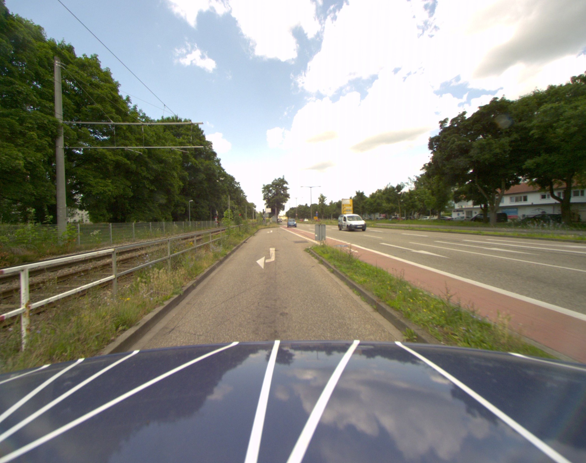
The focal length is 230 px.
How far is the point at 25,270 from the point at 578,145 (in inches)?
1242

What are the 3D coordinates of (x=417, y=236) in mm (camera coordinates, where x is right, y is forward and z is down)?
(8567, 16944, 335)

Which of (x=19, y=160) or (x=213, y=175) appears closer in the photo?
(x=19, y=160)

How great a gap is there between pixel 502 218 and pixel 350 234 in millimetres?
33339

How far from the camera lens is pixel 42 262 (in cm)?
927

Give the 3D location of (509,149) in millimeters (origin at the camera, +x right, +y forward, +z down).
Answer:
(21899, 25198, -8354)

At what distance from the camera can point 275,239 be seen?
18768 mm

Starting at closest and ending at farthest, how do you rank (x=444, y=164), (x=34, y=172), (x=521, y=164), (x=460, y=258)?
(x=460, y=258) → (x=34, y=172) → (x=521, y=164) → (x=444, y=164)

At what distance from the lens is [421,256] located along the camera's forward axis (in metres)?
9.23

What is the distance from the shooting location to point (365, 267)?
25.3ft

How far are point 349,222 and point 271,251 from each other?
14603mm

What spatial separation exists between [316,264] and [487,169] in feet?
107

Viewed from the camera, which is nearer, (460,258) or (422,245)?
(460,258)

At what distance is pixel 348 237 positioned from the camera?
58.5 ft

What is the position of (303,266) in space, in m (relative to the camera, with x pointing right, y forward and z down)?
(0.32, 8.06, 1.17)

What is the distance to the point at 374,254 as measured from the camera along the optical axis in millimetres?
10141

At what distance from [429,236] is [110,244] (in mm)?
21696

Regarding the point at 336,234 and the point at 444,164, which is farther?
the point at 444,164

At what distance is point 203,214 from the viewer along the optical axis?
4124cm

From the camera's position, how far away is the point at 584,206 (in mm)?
40848

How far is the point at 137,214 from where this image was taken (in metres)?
24.8

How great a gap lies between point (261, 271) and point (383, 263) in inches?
162

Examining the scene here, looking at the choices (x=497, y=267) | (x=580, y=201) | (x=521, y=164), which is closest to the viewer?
(x=497, y=267)
